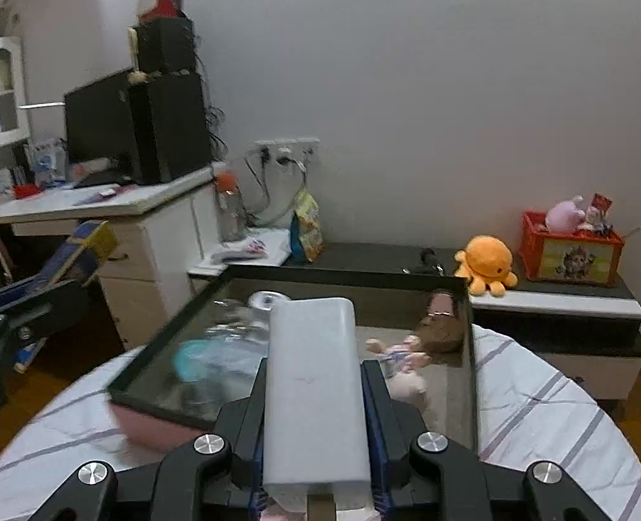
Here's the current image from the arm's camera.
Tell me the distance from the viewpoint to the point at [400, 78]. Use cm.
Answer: The point at [400, 78] sits about 116.4 centimeters away.
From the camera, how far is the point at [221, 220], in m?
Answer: Estimated at 1.424 meters.
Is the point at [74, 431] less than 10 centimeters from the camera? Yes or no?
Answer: No
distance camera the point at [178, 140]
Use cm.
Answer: Close to 123.0 centimeters.
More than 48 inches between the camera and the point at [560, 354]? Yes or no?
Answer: No
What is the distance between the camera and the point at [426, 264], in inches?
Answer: Around 46.7 inches.
